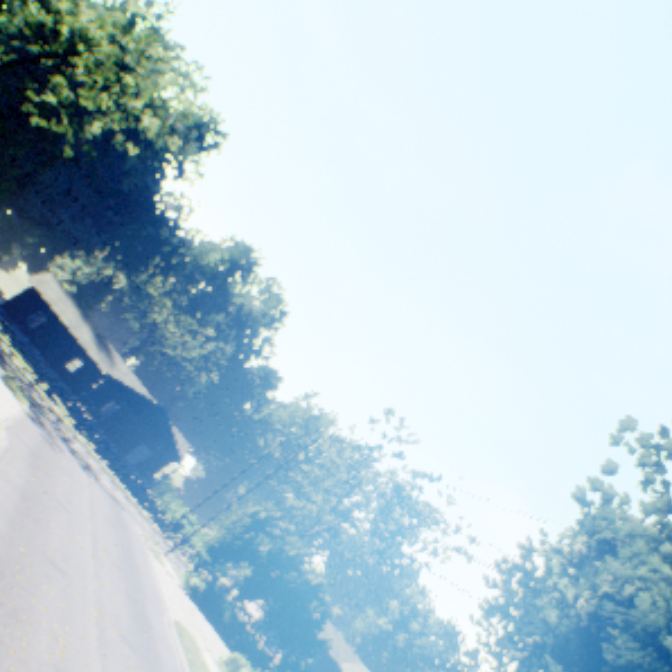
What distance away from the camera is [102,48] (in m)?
54.7

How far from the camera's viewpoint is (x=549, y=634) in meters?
17.7

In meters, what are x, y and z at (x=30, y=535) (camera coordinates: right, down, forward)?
(-7.34, 5.02, 17.97)

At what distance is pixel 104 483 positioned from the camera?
45028 millimetres

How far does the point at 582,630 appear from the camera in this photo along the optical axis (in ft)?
60.8

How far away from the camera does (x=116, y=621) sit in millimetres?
18911

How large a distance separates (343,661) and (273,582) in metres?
39.2

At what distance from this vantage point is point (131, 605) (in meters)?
22.6

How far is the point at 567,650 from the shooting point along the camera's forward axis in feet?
60.3

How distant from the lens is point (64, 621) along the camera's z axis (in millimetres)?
14743

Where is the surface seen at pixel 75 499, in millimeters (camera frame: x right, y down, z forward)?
(-10074, 6694, 29069)

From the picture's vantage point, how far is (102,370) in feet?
231

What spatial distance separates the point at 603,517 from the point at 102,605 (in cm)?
1308

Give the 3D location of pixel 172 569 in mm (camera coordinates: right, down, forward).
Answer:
(-9338, 13858, 41642)
